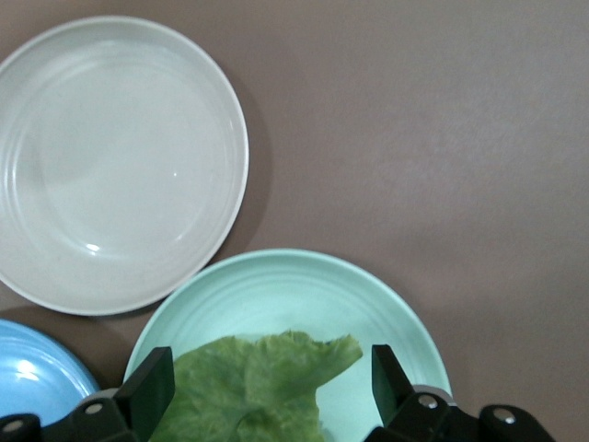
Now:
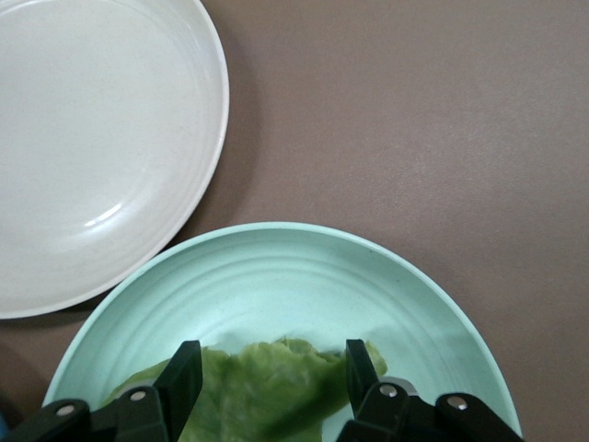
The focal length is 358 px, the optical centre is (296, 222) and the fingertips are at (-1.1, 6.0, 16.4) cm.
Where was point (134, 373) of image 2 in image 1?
[183, 353]
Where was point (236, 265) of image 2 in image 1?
[255, 277]
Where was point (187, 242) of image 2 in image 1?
[220, 264]
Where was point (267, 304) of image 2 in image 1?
[277, 305]
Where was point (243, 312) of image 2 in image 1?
[259, 311]
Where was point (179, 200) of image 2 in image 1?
[213, 227]
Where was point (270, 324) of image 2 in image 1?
[279, 319]
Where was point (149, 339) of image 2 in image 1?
[193, 329]
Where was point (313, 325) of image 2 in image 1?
[310, 321]
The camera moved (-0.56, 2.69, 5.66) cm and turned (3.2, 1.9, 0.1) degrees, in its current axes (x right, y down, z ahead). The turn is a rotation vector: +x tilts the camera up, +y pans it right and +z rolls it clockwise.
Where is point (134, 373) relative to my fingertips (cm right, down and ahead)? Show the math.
In image 1: (183, 353)
Lens distortion: small
With the camera's turn undone = (183, 353) rotated by (-3.2, -1.9, -0.1) degrees = (167, 378)
Parallax in x = 167 - 134 = 33 px
Pixels from centre = 167 - 296 = -129 px
Depth = (focal length * move right - pixels from centre * move ahead) / parallax = (358 * (-0.56) - (-129) * 5.66) / 33 = (-200.48 - (-730.14)) / 33 = 529.66 / 33 = 16.1 cm
Right of the camera: about -7.4 cm
Down from the camera: about 6.9 cm
Offset = (right, down, depth) - fingertips = (-7.4, 6.9, 16.1) - (-1.1, 6.0, 16.4) = (-6.3, 0.9, -0.3) cm
Between the fingers? no
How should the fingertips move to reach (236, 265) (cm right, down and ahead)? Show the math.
In image 1: (255, 277)
Lens distortion: small
With the camera's turn undone = (255, 277) rotated by (-3.2, -1.9, -0.1) degrees = (243, 298)
Parallax in y = 298 - 265 = 33 px
Pixels from centre = 298 - 222 = 76 px
Depth = (focal length * move down - pixels from centre * move ahead) / parallax = (358 * 2.69 - 76 * 5.66) / 33 = (963.02 - 430.16) / 33 = 532.86 / 33 = 16.1 cm
Right of the camera = (x - centre x) * depth / focal length = (236 - 296) * 16.1 / 358 = -2.7 cm
Down from the camera = (y - centre y) * depth / focal length = (265 - 222) * 16.1 / 358 = 1.9 cm
Offset = (right, down, depth) - fingertips = (-2.7, 1.9, 16.1) - (-1.1, 6.0, 16.4) = (-1.6, -4.1, -0.3) cm
Between the fingers? no
